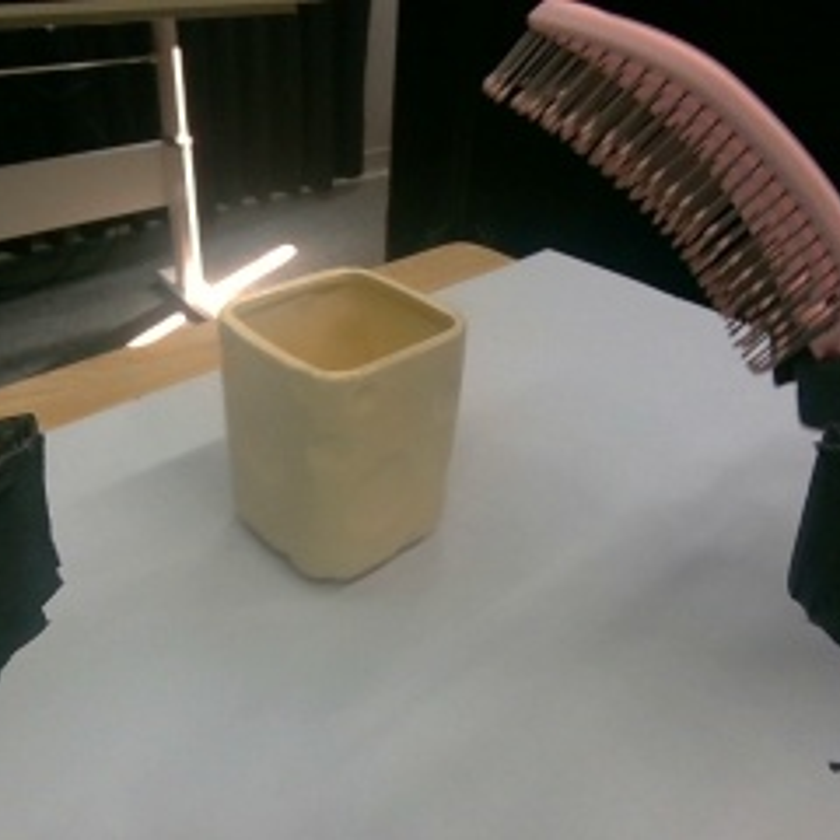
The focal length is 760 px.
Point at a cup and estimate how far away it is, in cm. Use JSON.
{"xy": [341, 344], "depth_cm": 36.6}
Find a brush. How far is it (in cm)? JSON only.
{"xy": [621, 89], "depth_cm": 18.1}
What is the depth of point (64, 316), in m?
1.862
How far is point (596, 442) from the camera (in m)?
0.435
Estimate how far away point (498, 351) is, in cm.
52.0
